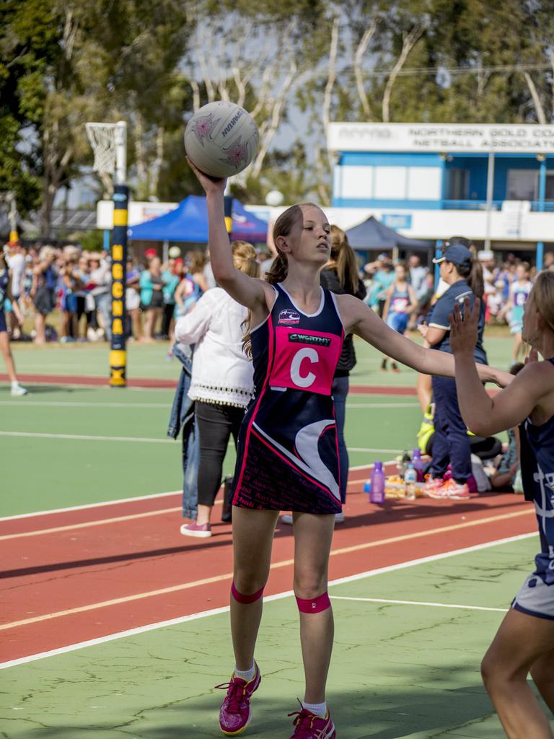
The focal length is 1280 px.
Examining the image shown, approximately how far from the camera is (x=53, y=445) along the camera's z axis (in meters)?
13.7

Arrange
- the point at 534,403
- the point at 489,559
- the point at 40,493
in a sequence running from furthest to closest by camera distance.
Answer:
the point at 40,493, the point at 489,559, the point at 534,403

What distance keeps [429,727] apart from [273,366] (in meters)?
1.58

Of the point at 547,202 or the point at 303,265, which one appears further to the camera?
the point at 547,202

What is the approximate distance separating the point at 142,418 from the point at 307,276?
11433 mm

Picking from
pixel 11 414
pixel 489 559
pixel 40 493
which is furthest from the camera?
pixel 11 414

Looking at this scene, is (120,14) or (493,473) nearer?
(493,473)

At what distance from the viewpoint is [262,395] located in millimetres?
4996

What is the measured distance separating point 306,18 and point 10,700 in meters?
73.8

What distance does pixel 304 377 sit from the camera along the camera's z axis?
4961mm

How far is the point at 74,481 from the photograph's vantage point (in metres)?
11.5

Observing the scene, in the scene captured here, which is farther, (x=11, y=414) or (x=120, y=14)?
(x=120, y=14)

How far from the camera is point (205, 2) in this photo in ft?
242

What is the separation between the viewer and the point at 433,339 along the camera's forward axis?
34.2 feet

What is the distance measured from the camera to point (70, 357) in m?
26.7

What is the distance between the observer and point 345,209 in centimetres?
6756

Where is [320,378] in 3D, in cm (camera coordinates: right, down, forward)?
(17, 4, 500)

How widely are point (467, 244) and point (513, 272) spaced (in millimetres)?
33234

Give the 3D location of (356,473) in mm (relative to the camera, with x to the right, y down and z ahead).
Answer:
(771, 1008, 12352)

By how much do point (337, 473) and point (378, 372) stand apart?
19935mm

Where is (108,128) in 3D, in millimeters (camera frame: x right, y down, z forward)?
(-4634, -6619, 35125)

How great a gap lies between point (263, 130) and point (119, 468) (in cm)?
6854

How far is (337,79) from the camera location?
3083 inches
